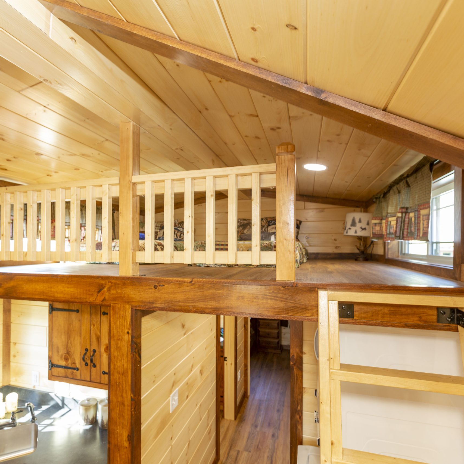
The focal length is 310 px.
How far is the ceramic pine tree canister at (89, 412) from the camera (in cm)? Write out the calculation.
Edge pixels: (87, 397), (87, 425)
Actual span ≈ 23.9 cm
Span in the image = 425 - 397 = 28 px
Depth = focal length × actual span / span in the image = 310 × 23.9 / 28 = 264.6 cm
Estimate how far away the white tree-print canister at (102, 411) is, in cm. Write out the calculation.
Edge pixels: (102, 398), (102, 428)
Actual span ≈ 25.3 cm
Span in the image = 428 - 398 = 30 px
Depth = focal length × actual span / span in the image = 310 × 25.3 / 30 = 261.4 cm
